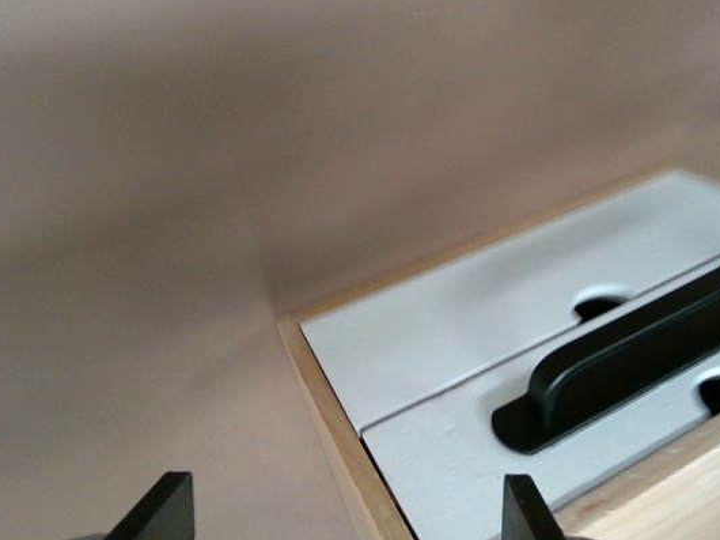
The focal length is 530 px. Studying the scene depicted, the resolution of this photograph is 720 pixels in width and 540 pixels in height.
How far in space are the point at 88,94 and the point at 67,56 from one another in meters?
0.017

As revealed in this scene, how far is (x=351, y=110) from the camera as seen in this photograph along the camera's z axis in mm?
304

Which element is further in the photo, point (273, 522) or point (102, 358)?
point (273, 522)

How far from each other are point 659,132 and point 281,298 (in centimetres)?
32.5

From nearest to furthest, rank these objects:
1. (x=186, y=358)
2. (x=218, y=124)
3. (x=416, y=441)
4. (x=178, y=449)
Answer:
(x=416, y=441), (x=218, y=124), (x=186, y=358), (x=178, y=449)

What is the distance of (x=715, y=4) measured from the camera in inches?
14.69

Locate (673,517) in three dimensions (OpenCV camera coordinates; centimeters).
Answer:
(14.9, 11.7, 23.8)

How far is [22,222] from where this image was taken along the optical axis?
0.263 m

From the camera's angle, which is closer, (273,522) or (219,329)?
(219,329)

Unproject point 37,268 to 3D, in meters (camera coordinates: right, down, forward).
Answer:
(-0.165, -0.001, 0.276)

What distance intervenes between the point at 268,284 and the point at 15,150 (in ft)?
0.484

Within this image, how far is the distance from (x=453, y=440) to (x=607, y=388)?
80mm

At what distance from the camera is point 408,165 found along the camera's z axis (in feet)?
1.100

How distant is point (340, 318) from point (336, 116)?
0.130 metres

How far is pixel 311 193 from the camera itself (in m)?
0.318

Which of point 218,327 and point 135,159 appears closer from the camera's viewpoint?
point 135,159

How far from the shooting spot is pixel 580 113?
0.371 m

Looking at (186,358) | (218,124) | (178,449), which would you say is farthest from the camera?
(178,449)

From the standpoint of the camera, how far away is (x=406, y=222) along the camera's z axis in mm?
356

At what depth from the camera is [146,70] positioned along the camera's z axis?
0.834ft

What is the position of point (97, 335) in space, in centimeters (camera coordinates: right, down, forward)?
(-15.0, 3.7, 30.5)

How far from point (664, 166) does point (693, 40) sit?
9.5cm

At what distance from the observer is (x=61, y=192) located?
0.264 meters
